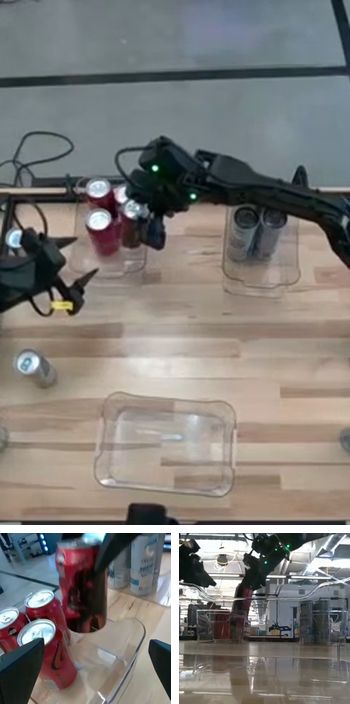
**In this image, is the red soda can at pixel (81, 589) less than 35 mm from the tips of the fingers?**
No

